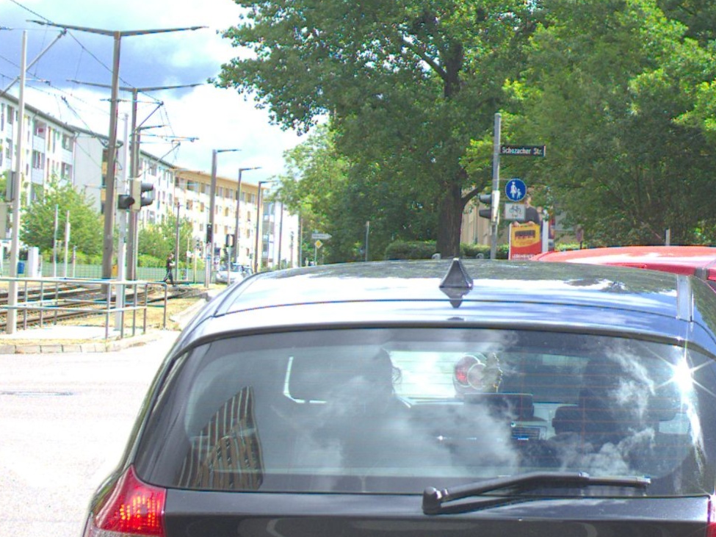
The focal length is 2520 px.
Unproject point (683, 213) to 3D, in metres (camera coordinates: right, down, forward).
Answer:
(6.59, -1.10, 50.82)

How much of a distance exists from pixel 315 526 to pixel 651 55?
46304 millimetres

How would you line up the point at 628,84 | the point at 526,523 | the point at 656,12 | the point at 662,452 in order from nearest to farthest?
the point at 526,523, the point at 662,452, the point at 656,12, the point at 628,84

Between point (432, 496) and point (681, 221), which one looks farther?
point (681, 221)

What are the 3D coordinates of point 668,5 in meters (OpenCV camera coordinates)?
(5.53, -4.64, 44.59)

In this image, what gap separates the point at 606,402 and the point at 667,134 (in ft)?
143

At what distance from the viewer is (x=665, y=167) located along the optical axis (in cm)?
5296

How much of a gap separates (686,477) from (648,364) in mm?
232

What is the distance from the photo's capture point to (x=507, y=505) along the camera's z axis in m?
4.66

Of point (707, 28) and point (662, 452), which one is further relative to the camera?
point (707, 28)

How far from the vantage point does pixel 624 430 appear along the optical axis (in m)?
6.08

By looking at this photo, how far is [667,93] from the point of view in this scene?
46.5 m

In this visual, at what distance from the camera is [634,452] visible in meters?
5.15

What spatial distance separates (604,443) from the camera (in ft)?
17.2

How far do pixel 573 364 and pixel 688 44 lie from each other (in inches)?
1583

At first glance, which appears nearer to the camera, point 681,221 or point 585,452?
point 585,452

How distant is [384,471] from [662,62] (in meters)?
46.4

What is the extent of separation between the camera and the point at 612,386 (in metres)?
4.96

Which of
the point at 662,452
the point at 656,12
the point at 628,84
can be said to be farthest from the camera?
the point at 628,84

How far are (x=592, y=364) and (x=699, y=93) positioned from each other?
40979mm

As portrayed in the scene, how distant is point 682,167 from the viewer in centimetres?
5047

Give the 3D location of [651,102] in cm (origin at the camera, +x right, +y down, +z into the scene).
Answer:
(567, -319, 4858)

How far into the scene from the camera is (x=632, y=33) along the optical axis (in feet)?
180
